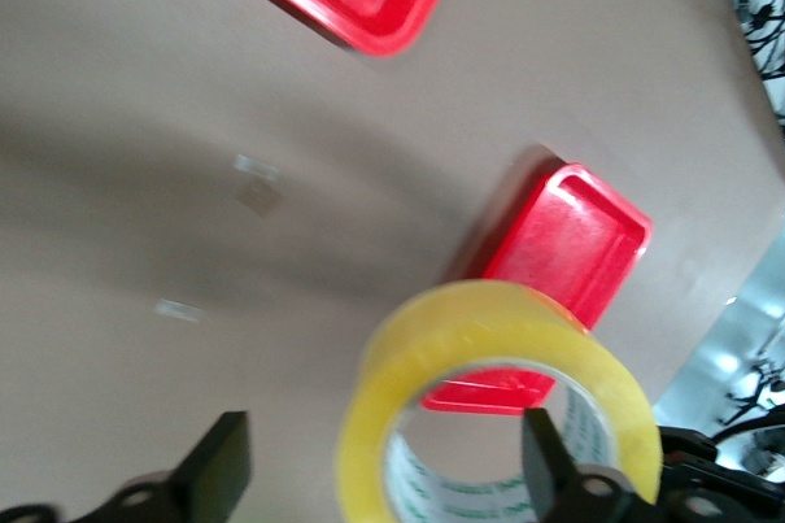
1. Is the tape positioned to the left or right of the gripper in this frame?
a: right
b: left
a: right
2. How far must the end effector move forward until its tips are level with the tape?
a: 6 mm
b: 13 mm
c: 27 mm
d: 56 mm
c: 27 mm
